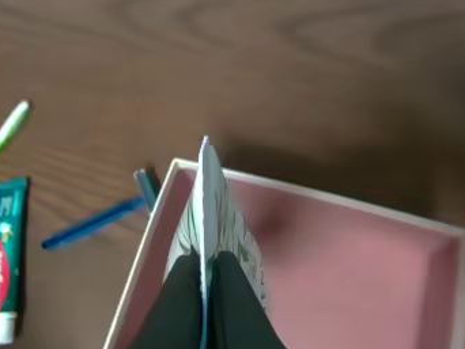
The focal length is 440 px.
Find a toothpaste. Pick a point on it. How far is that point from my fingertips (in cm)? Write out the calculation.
Where the fingertips would meet: pixel (204, 288), depth ≈ 9.5 cm
Toothpaste: pixel (11, 189), depth ≈ 42.3 cm
Forward = object depth − fingertip depth = 42.3 − 9.5 = 32.8 cm
Right of the fingertips ≈ -18.6 cm
Down from the fingertips ≈ 2.5 cm
Distance = √(forward² + right² + down²) = √(32.8² + (-18.6)² + 2.5²) = 37.8 cm
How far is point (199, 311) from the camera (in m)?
0.073
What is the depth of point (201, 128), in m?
0.420
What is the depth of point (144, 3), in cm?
50.0
